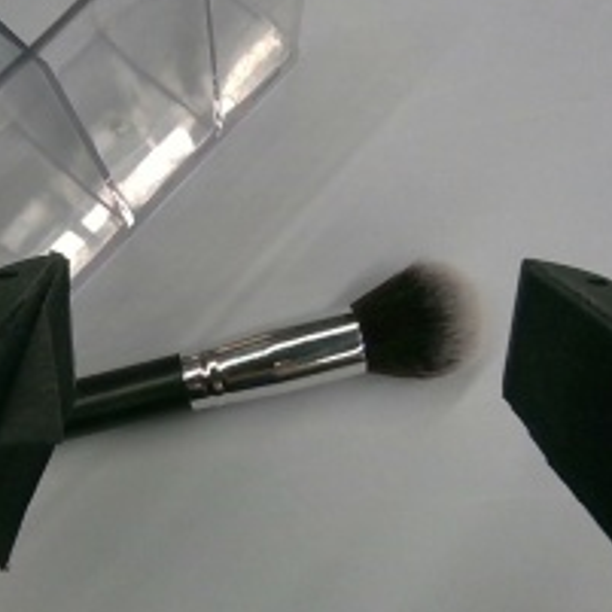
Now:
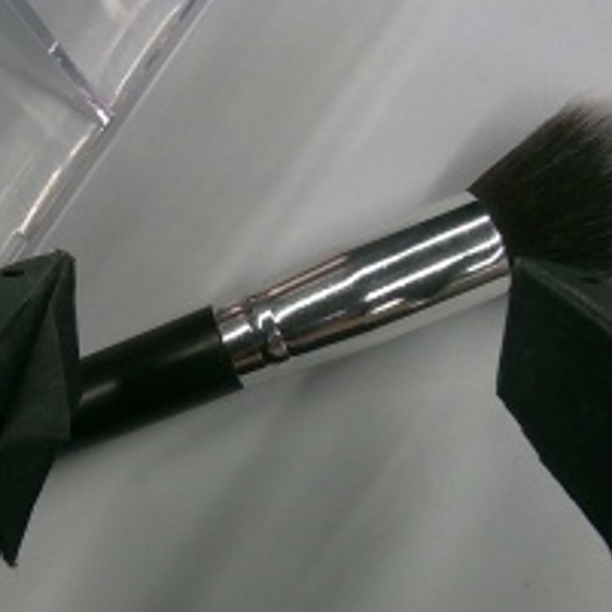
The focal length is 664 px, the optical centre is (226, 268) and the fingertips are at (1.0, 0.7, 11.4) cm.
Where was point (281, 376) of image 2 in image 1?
[218, 405]
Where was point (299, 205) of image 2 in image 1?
[247, 299]
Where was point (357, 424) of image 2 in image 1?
[265, 446]
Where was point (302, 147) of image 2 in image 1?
[255, 260]
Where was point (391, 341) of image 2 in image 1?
[292, 393]
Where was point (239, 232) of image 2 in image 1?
[205, 310]
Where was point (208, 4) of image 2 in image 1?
[208, 156]
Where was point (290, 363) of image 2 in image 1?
[224, 397]
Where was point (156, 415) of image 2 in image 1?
[133, 418]
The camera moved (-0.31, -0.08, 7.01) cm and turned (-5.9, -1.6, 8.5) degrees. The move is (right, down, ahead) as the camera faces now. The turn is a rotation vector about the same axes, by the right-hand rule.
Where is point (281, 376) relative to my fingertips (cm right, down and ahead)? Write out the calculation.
Match in image 1: (218, 405)
Lens distortion: small
With the camera's turn undone = (218, 405) rotated by (5.9, 1.6, -8.5) degrees = (251, 334)
Shift in y = 334 - 376 = -42 px
Pixels from centre = 334 - 268 = 66 px
Depth = (focal length * move down - pixels from centre * move ahead) / shift = (664 * (-0.08) - 66 * 7.01) / (-42) = (-53.12 - 462.66) / (-42) = -515.78 / (-42) = 12.3 cm
Right of the camera = (x - centre x) * depth / focal length = (281 - 226) * 12.3 / 664 = 1.0 cm
Down from the camera = (y - centre y) * depth / focal length = (376 - 268) * 12.3 / 664 = 2.0 cm
From the fingertips = (right, down, depth) - fingertips = (1.0, 2.0, 12.3) - (1.0, 0.7, 11.4) = (0.0, 1.3, 0.9) cm
Would the fingertips close on that exact spot? maybe
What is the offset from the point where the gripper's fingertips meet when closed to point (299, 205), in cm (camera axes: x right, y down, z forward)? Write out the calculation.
Match in image 1: (247, 299)
Lens distortion: small
With the camera's turn undone = (247, 299) rotated by (5.9, 1.6, -8.5) degrees = (265, 226)
Shift in x = 265 - 299 = -34 px
Pixels from centre = 265 - 226 = 39 px
Depth = (focal length * move right - pixels from centre * move ahead) / shift = (664 * (-0.31) - 39 * 7.01) / (-34) = (-205.84 - 273.39) / (-34) = -479.23 / (-34) = 14.1 cm
Right of the camera = (x - centre x) * depth / focal length = (299 - 226) * 14.1 / 664 = 1.6 cm
Down from the camera = (y - centre y) * depth / focal length = (205 - 268) * 14.1 / 664 = -1.3 cm
From the fingertips = (right, down, depth) - fingertips = (1.6, -1.3, 14.1) - (1.0, 0.7, 11.4) = (0.6, -2.0, 2.7) cm
Would the fingertips close on that exact spot? no
